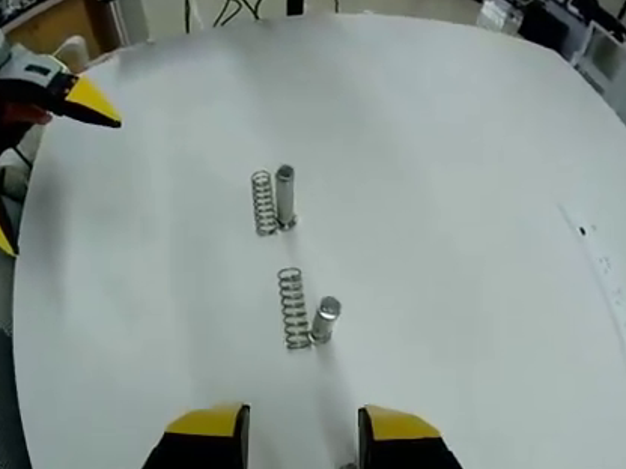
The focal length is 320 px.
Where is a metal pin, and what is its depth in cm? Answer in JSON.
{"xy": [286, 173], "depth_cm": 18.8}
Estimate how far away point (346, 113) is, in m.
0.294
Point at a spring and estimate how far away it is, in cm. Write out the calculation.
Pixel: (289, 278)
Opposite edges: (289, 268), (298, 348)
Apparent size = sqrt((298 - 289)^2 + (348 - 268)^2) = 81 px
Actual size: about 5.6 cm
Distance from the camera = focal length * actual size / apparent size = 320 * 5.6 / 81 = 22.1 cm
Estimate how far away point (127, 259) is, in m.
0.224
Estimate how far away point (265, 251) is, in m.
0.229
